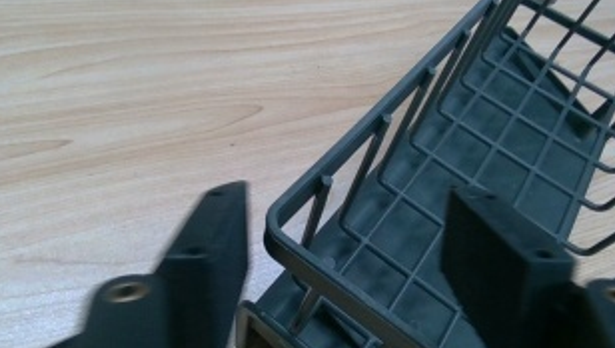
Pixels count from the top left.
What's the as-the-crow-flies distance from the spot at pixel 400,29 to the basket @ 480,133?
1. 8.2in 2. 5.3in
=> 2.
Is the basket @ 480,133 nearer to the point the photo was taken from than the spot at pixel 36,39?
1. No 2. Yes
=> 2.
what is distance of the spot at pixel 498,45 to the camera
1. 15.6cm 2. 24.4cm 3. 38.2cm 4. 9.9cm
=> 2.
